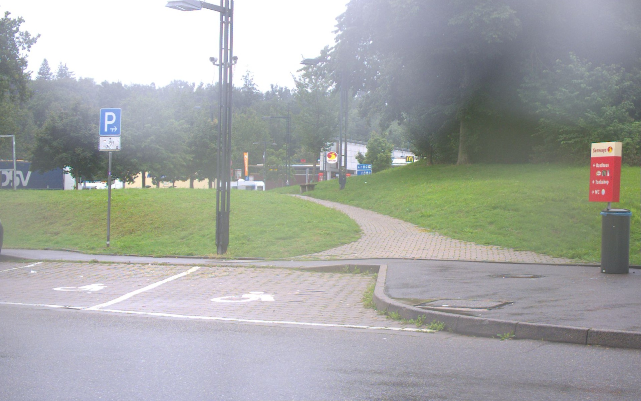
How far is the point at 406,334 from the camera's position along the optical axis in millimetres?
11914

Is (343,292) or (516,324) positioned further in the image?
(343,292)

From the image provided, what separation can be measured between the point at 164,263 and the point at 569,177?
61.6 feet

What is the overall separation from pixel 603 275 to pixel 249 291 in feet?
17.6

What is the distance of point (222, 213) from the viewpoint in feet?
92.0

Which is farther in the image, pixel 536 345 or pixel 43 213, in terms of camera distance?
pixel 43 213

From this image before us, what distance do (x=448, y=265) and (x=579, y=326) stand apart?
24.9 ft

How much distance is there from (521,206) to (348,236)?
6249mm

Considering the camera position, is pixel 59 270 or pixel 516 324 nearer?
pixel 516 324

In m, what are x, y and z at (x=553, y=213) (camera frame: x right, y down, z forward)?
(5.82, 0.43, 28.37)

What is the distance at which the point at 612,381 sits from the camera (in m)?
8.95

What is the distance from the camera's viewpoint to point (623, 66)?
40.2 metres

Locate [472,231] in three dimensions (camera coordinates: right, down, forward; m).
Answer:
(3.51, 0.79, 26.12)

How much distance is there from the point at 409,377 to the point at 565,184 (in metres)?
24.6

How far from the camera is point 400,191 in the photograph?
39403 millimetres

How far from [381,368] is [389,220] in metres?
20.8

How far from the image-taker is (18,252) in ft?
77.8

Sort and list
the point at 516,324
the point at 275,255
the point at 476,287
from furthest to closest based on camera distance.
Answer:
the point at 275,255, the point at 476,287, the point at 516,324

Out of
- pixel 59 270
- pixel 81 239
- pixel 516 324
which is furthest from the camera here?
pixel 81 239

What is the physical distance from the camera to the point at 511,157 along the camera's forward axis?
163ft

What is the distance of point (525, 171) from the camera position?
4105cm

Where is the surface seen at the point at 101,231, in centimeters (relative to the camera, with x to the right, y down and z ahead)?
(-540, 86, 2848)

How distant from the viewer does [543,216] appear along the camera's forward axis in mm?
28007
